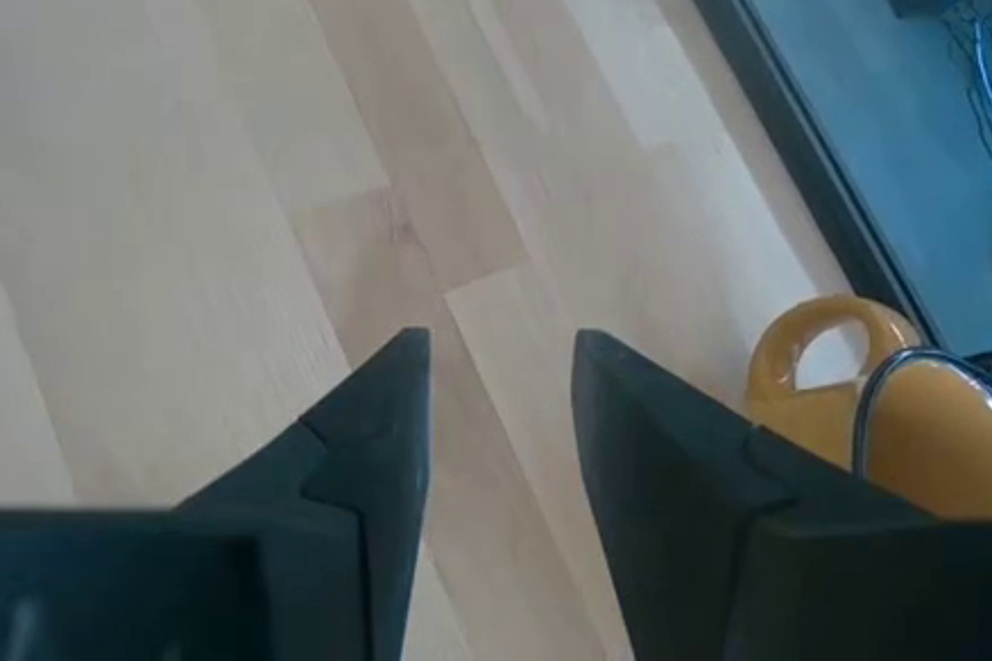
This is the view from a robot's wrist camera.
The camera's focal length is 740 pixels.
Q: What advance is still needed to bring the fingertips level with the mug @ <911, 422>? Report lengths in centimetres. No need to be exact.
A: roughly 12 cm
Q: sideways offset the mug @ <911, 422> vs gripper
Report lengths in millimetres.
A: right by 152 mm
